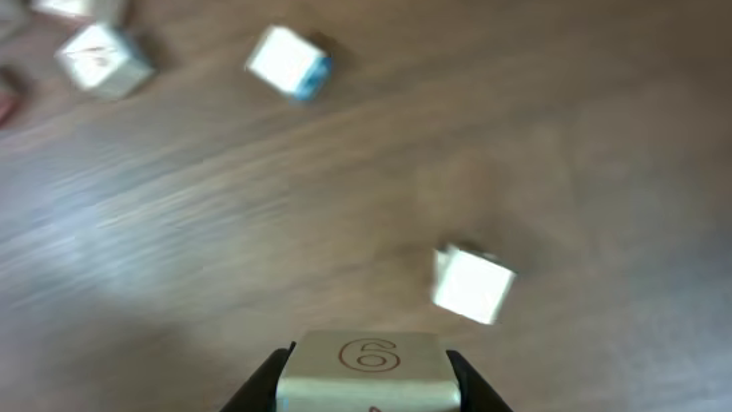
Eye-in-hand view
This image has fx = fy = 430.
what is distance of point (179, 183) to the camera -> 29.0 centimetres
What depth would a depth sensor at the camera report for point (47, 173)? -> 29.6 centimetres
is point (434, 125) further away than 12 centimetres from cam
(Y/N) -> Y
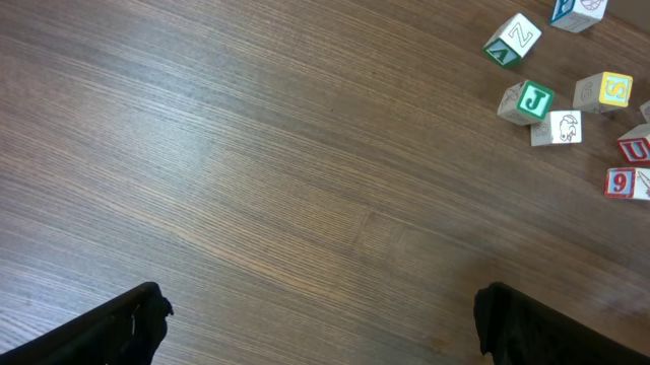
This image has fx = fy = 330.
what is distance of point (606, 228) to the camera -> 34.5 centimetres
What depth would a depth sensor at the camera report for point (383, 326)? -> 32.7 centimetres
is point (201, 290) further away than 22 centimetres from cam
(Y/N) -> Y
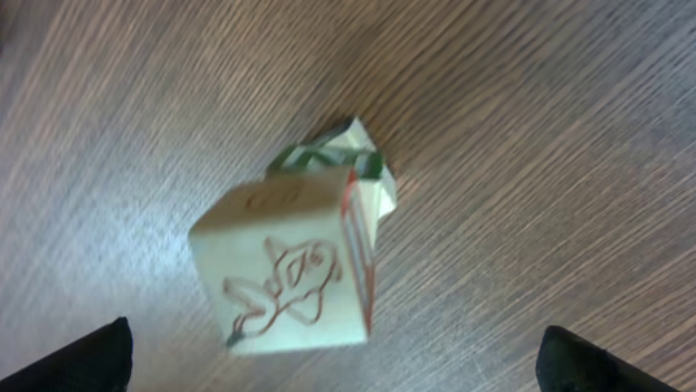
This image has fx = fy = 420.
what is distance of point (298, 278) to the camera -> 8.1 centimetres
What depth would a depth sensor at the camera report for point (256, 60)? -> 15.6 centimetres
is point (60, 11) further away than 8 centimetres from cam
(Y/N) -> Y
